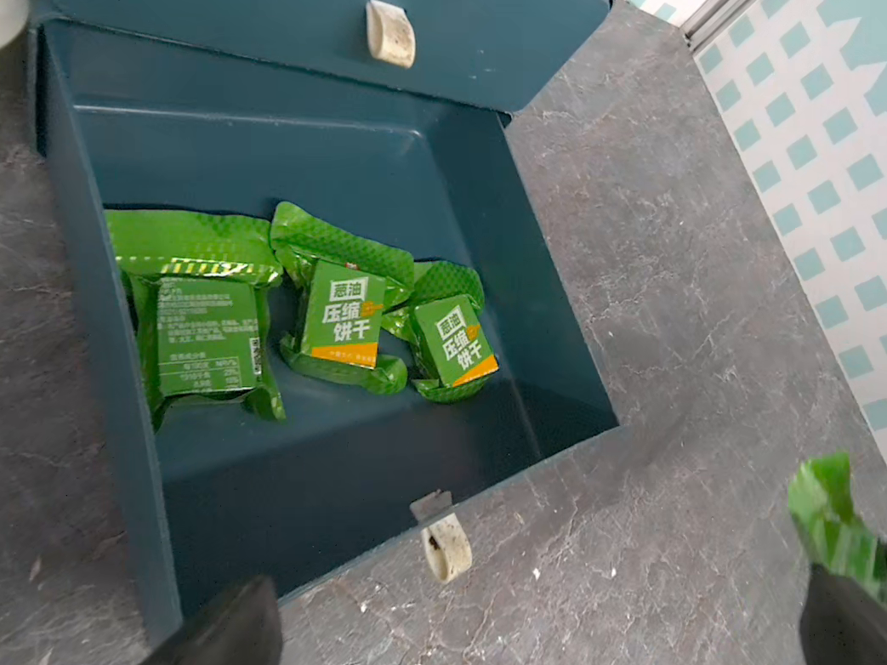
Prompt: What 3D move, in the hand's own frame, puts the fingertips on the bottom box at column 326, row 172 (inches)?
Response: left 4.2, then up 0.3, then forward 9.0

